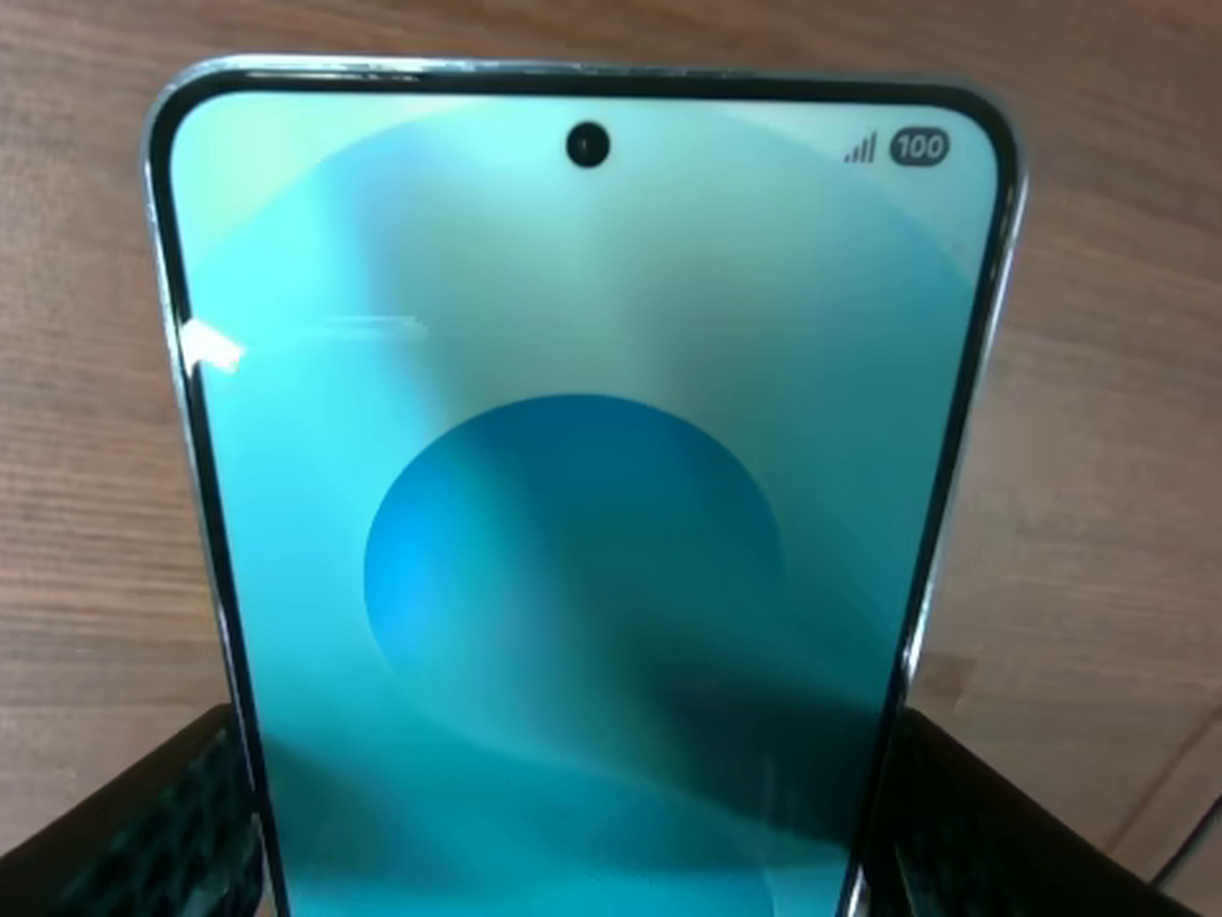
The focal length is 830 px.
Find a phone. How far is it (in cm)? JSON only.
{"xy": [584, 301], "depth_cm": 7.0}
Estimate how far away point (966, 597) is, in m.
0.25
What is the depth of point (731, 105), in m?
0.07
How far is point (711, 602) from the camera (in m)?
0.08
